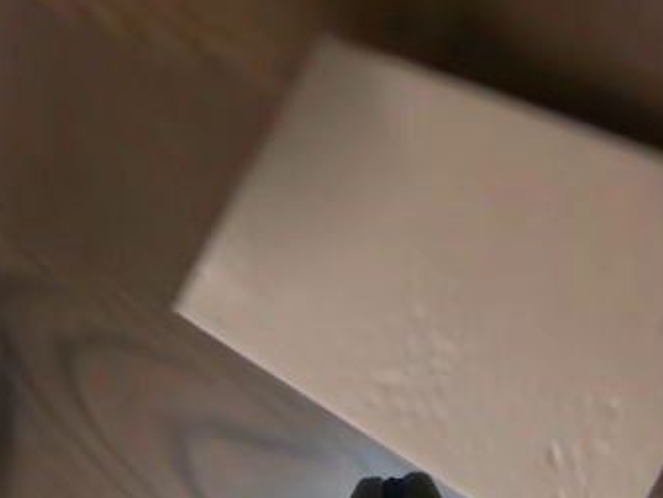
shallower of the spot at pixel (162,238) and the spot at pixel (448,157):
the spot at pixel (448,157)
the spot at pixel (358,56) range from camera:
28 cm
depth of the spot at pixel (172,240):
43 cm
